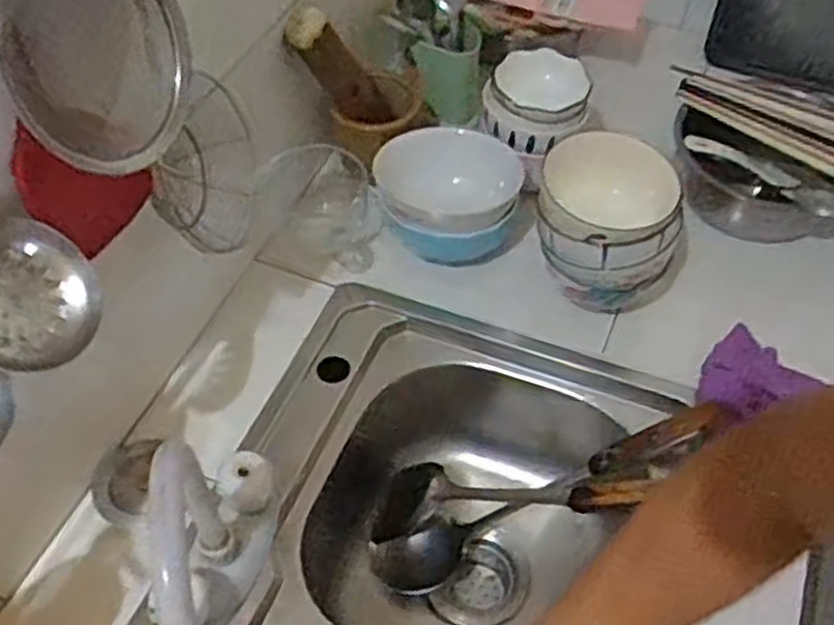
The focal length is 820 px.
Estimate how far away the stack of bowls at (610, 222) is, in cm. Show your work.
Edges: (610, 131), (610, 313)
Real span: about 16.9 cm
Span in the image = 313 - 131 = 182 px
Distance = focal length * real span / span in the image = 820 * 16.9 / 182 = 76.1 cm
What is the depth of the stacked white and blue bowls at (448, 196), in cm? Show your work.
Edges: (371, 176), (525, 176)
Real span: about 15.6 cm
Span in the image = 525 - 371 = 154 px
Distance = focal length * real span / span in the image = 820 * 15.6 / 154 = 83.1 cm
